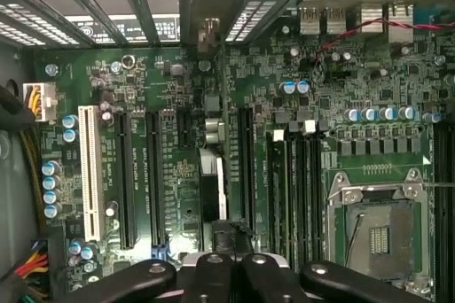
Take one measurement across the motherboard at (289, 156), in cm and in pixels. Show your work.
True size ≈ 27.4 cm
Edges: (42, 151), (433, 159)
Size in pixels = √((433 - 42)² + (159 - 151)²) = 391 px
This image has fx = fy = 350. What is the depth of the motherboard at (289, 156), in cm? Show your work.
Depth = focal length · true size / size in pixels = 350 · 27.4 / 391 = 24.5 cm
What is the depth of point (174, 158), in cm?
23.7
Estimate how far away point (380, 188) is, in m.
0.245
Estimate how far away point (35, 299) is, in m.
0.195
